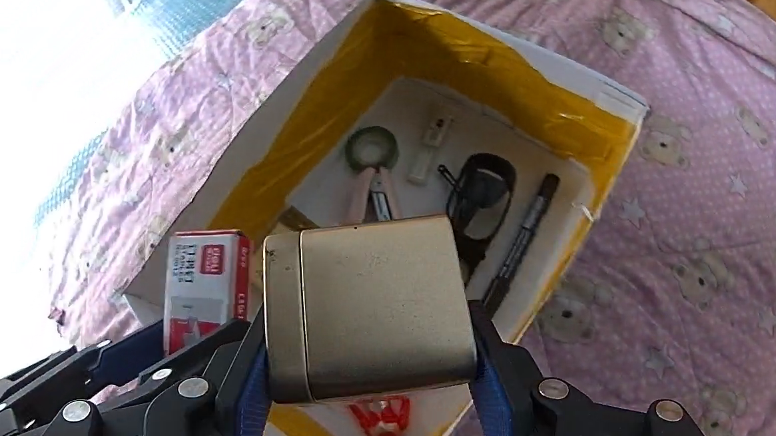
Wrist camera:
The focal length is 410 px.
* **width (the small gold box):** 5.0 cm.
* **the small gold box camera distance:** 9.5 cm.
